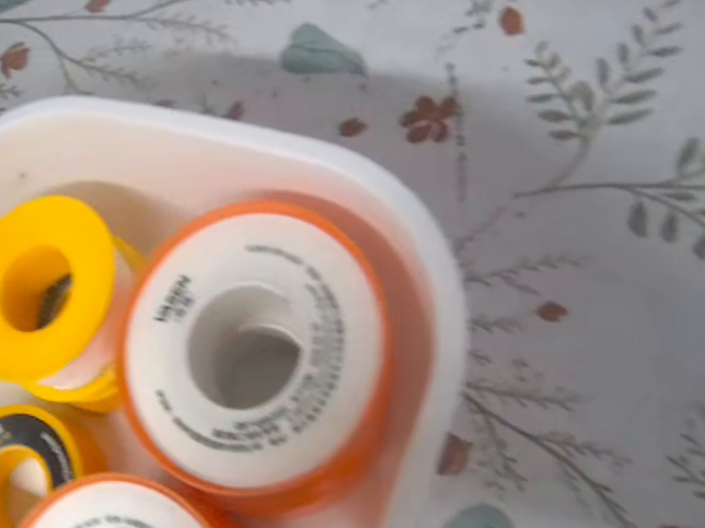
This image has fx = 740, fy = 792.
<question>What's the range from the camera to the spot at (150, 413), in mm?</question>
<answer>192 millimetres.</answer>
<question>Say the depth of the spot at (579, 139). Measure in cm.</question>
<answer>25.9 centimetres.</answer>
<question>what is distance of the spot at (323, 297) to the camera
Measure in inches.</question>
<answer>7.6 inches.</answer>
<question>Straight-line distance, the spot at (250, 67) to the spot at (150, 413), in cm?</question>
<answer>14.1 centimetres.</answer>
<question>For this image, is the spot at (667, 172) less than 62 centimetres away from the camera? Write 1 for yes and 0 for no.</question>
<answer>1</answer>
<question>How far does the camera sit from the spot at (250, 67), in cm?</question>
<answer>28.5 centimetres.</answer>
